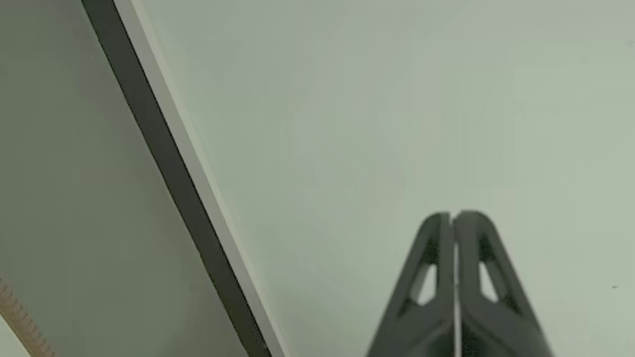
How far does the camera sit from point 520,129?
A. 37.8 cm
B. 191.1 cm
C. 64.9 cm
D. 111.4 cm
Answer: C
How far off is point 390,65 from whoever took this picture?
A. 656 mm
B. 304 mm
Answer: A
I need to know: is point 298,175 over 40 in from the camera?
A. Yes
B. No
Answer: B
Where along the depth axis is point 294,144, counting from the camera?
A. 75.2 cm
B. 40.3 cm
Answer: A
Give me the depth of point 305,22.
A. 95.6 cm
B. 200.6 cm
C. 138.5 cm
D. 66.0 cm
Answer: D
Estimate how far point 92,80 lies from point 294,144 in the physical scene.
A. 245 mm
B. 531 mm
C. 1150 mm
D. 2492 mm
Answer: A
